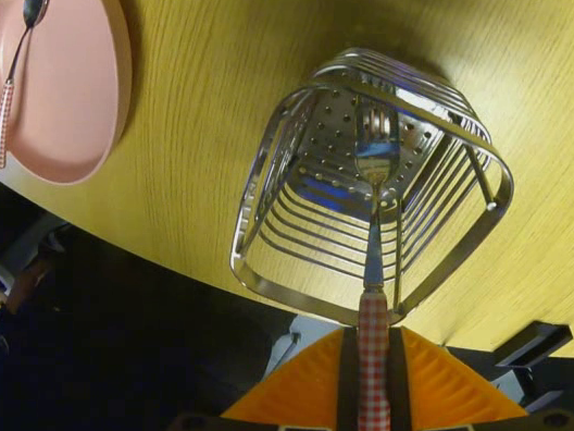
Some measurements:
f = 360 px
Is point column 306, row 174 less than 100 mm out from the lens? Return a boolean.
False
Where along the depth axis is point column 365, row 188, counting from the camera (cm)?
The depth is 20 cm.
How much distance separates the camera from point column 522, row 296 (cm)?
Roughly 24 cm from the viewpoint.
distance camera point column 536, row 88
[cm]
I'd say 14 cm.
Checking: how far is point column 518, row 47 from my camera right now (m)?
0.13 m, roughly.
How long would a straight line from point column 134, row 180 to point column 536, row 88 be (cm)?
Looks like 28 cm.
